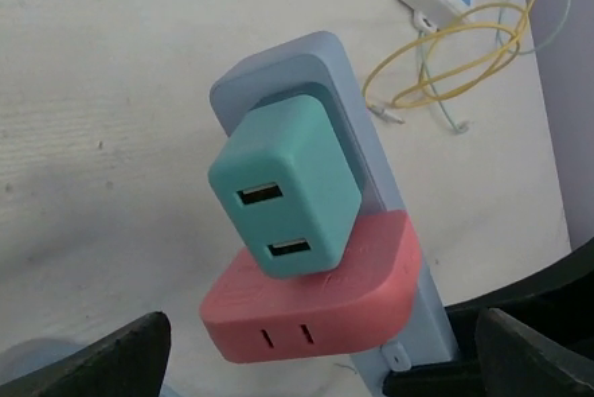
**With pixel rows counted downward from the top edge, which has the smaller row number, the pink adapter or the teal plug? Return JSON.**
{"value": "the teal plug"}

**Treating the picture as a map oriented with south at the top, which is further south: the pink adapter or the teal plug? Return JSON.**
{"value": "the teal plug"}

